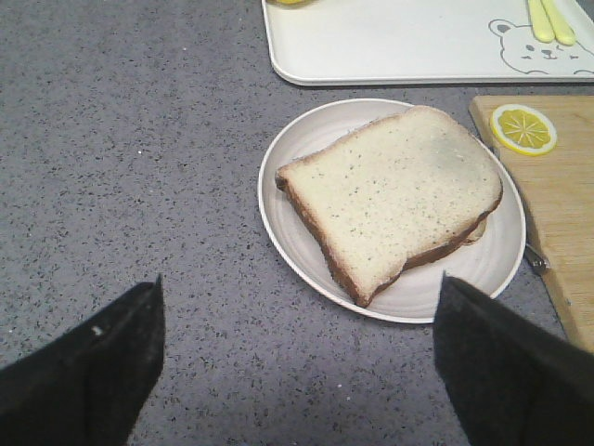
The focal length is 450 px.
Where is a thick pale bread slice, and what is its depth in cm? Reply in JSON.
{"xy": [396, 194], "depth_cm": 31.5}
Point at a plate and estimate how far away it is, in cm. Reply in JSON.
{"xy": [487, 264], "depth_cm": 33.7}
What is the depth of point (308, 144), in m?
0.381
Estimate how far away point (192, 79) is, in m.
0.423
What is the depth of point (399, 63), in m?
0.472
